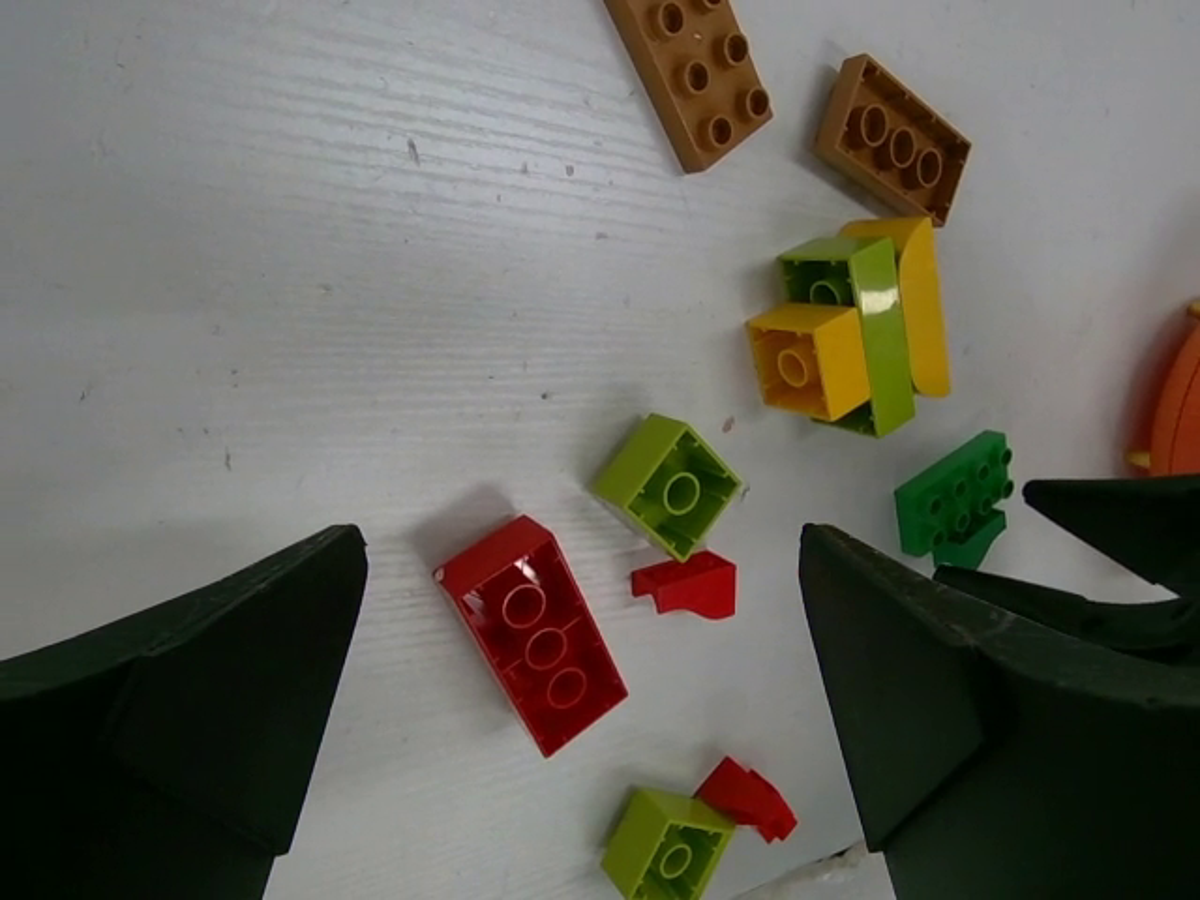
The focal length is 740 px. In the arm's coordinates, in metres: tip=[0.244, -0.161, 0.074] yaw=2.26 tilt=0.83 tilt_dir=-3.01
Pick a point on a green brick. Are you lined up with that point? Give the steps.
Green brick: at (664, 479)
Where the gripper would land, going straight down: (464, 475)
Gap right in the image ~ 0.054 m
Gap up in the image ~ -0.003 m
Image right, in the arm's axes = (cos(yaw), sin(yaw)) = (cos(2.26), sin(2.26)) = (-0.636, 0.772)
Image up, in the arm's axes = (-sin(yaw), cos(yaw)) = (-0.772, -0.636)
Move = gap right * image right + gap up * image up = 0.054 * (-0.636, 0.772) + (-0.003) * (-0.772, -0.636) = (-0.032, 0.044) m
New position = tip + move = (0.244, -0.161) + (-0.032, 0.044) = (0.212, -0.117) m
Length of the move = sqrt((-0.032)**2 + 0.044**2) = 0.054 m
Lined up (within 0.02 m)? 0.054 >= 0.02, so no
